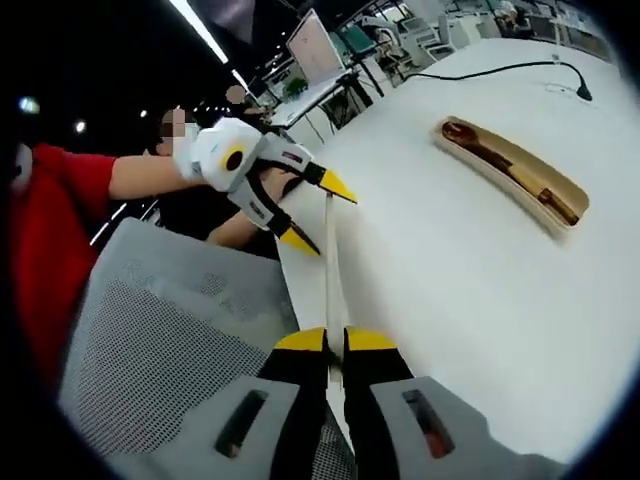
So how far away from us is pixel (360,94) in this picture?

68.2 centimetres.

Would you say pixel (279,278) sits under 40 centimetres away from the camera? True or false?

True.

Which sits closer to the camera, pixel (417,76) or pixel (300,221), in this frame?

Pixel (300,221).

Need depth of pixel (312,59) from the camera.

55.3 centimetres.

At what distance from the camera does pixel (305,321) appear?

23.2 centimetres.

